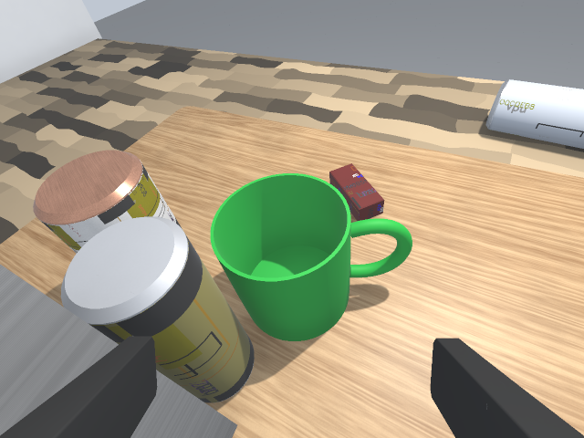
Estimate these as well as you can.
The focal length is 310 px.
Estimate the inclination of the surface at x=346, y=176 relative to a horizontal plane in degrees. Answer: roughly 0°
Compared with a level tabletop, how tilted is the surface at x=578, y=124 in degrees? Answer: roughly 73°
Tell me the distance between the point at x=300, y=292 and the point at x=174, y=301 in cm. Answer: roughly 7.3 centimetres
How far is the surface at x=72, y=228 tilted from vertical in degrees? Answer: roughly 0°
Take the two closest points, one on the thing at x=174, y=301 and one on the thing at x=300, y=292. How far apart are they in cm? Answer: roughly 0.9 centimetres
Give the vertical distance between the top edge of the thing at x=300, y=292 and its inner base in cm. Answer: roughly 8.2 centimetres
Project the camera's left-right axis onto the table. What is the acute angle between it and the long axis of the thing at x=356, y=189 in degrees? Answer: roughly 69°
